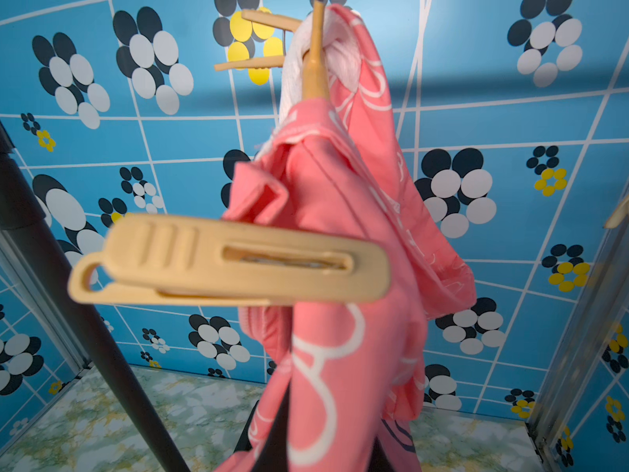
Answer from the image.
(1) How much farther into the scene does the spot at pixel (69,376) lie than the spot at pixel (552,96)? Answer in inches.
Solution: I'd say 17.2 inches.
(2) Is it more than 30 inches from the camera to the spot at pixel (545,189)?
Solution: nope
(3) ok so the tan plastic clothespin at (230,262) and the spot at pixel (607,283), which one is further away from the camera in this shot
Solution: The spot at pixel (607,283) sits farther back.
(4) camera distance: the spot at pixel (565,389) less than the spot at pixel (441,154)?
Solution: nope
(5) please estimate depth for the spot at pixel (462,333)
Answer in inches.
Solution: Roughly 20.5 inches.
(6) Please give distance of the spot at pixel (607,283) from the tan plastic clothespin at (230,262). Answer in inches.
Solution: Looks like 22.8 inches.
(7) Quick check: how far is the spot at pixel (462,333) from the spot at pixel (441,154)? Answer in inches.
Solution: ~13.2 inches
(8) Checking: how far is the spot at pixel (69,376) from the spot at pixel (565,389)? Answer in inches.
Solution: The distance is about 47.8 inches.
